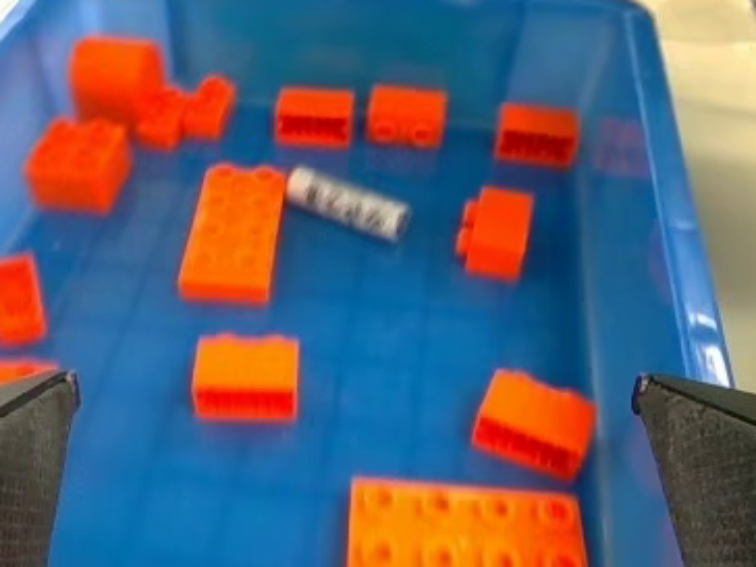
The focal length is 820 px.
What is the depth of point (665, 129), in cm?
25.3
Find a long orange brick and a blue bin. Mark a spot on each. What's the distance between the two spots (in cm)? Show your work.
Long orange brick: at (233, 229), depth ≈ 28.9 cm
Blue bin: at (665, 252), depth ≈ 21.5 cm
Difference across the image ≈ 12.0 cm
Depth difference = 28.9 - 21.5 = 7.4 cm
Straight-line distance = √(difference across the image² + depth difference²) = √(12.0² + 7.4²) = 14.1 cm
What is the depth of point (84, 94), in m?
0.333
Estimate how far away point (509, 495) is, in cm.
21.6
